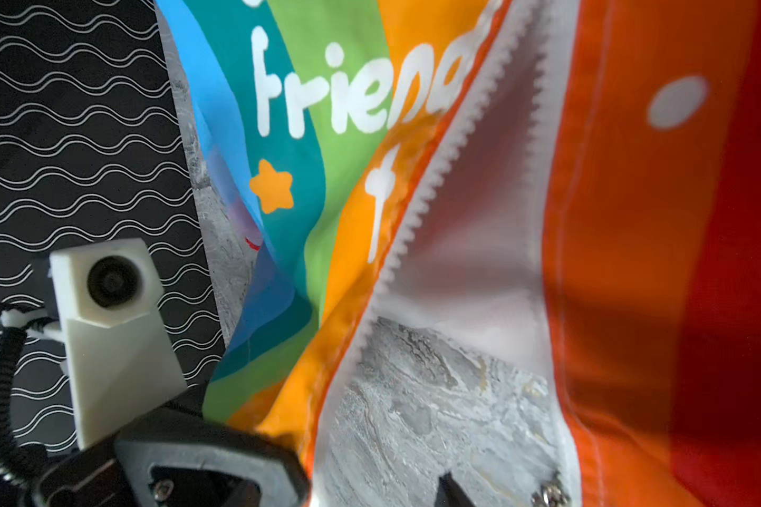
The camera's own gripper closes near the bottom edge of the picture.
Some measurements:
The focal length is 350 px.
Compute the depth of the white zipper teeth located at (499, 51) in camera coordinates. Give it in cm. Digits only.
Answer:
9.3
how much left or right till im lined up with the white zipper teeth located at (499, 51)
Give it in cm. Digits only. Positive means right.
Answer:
+4.2
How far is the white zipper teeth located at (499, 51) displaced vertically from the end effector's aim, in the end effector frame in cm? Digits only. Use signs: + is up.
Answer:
+10.0
